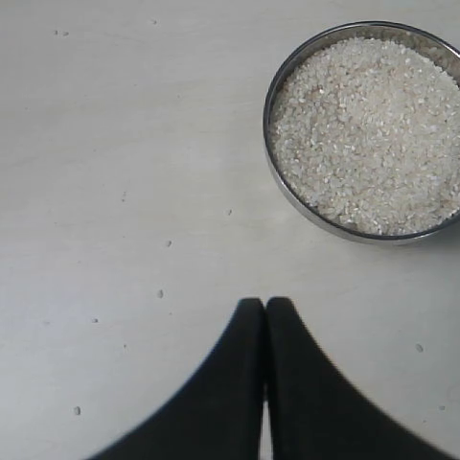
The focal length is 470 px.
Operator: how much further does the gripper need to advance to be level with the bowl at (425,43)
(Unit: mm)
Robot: 211 mm
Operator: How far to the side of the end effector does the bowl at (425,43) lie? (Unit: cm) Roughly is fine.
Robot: 10 cm right
